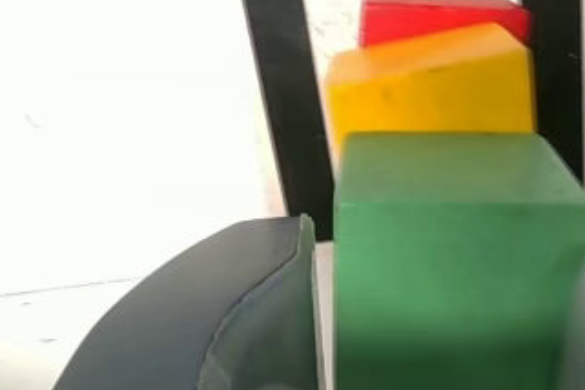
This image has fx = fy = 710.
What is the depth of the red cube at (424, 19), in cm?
17.5
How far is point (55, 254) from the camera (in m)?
0.25
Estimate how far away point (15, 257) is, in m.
0.26
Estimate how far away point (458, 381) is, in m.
0.11
